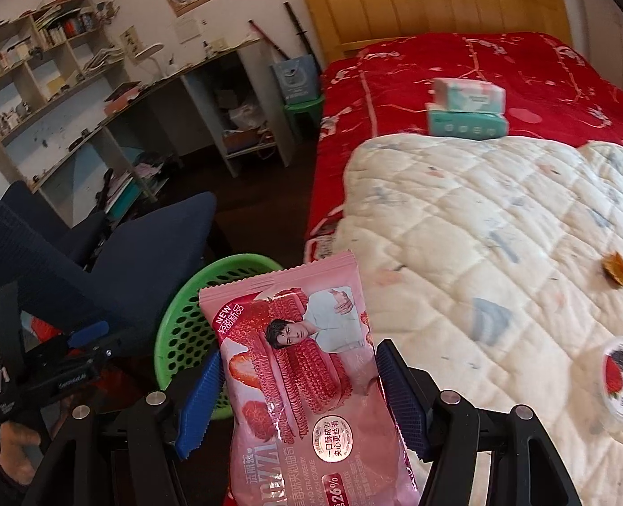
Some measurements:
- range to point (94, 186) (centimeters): 146
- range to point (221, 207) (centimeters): 148
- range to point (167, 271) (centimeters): 52
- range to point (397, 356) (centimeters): 10
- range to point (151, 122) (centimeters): 180
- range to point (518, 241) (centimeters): 24
